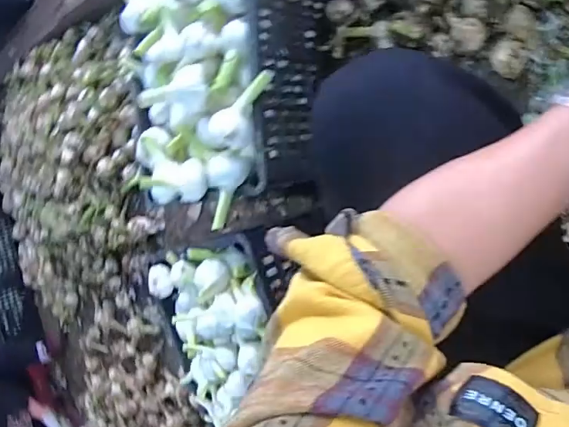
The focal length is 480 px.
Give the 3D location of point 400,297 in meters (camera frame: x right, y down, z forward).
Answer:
(0.061, 0.045, 0.247)

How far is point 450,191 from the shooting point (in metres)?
0.26

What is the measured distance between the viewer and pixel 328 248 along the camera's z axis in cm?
26.4

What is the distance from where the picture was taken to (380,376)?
0.22 meters

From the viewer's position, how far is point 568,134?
237 mm

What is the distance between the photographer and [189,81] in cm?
61.9

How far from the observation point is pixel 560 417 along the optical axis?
20.0cm

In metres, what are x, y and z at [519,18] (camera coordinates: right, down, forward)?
(0.301, -0.272, 0.550)

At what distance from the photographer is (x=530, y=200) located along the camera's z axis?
251 millimetres

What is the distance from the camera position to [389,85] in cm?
30.5

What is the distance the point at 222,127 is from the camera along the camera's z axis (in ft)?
1.98
